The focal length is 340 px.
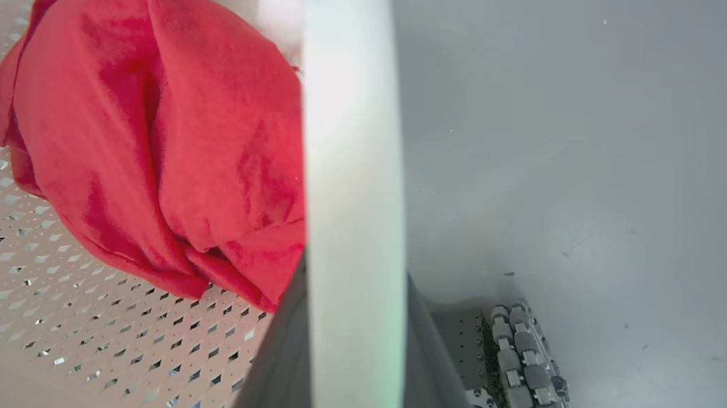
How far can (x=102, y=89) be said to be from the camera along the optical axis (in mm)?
168

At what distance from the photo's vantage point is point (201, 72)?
6.39 inches

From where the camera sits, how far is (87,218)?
0.633 ft

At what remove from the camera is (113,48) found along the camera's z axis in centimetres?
17.0

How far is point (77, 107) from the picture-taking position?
0.172 meters
